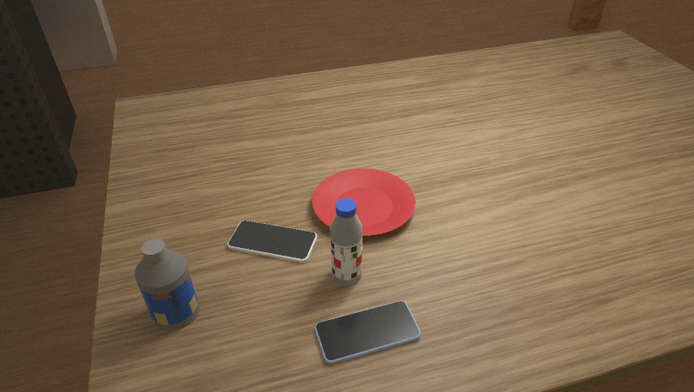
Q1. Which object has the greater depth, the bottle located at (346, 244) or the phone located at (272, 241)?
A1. phone

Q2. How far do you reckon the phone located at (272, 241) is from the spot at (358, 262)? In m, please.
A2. 0.174

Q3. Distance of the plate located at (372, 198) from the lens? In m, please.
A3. 0.977

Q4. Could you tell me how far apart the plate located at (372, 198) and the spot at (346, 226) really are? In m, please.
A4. 0.242

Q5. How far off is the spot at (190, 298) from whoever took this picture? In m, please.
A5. 0.745

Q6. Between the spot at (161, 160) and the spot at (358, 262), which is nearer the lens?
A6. spot at (358, 262)

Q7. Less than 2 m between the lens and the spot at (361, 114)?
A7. yes

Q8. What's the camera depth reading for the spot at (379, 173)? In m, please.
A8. 1.014

